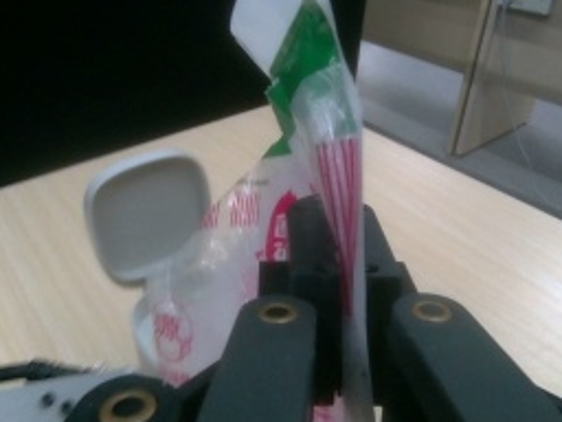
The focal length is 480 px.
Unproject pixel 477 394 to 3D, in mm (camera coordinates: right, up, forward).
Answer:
(23, -22, 57)

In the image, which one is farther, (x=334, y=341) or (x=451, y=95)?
(x=451, y=95)

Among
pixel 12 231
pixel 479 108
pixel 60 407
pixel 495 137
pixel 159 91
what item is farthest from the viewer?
pixel 495 137

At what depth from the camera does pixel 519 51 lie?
1565 mm

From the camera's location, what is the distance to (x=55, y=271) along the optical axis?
1.470 feet

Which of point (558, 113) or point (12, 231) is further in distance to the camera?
point (558, 113)

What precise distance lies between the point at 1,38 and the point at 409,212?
0.83 m

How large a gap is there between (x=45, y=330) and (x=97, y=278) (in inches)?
2.63

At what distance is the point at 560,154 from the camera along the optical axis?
1947 millimetres

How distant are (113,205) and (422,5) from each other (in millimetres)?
1739

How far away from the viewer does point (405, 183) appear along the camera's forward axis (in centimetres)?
58.4

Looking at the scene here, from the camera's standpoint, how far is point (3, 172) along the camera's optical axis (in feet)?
3.35

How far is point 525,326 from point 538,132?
199.4 centimetres

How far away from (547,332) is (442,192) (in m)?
0.21

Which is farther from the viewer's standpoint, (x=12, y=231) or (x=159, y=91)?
(x=159, y=91)

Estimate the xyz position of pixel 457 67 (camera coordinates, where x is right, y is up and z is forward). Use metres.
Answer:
(0.645, 0.525, 1.725)

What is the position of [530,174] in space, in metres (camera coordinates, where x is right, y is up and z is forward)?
(0.962, 0.140, 1.833)

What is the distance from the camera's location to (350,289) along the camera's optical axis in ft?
0.28

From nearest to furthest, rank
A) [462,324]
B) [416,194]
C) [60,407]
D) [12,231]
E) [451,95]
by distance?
1. [462,324]
2. [60,407]
3. [12,231]
4. [416,194]
5. [451,95]

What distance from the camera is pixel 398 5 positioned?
1.78 m

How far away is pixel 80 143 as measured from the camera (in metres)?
1.08

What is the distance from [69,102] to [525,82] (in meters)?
1.42

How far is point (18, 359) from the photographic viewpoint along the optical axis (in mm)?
369
